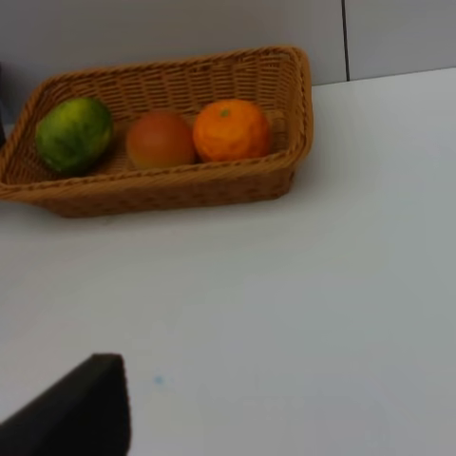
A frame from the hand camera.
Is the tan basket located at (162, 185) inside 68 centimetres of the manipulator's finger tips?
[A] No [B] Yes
B
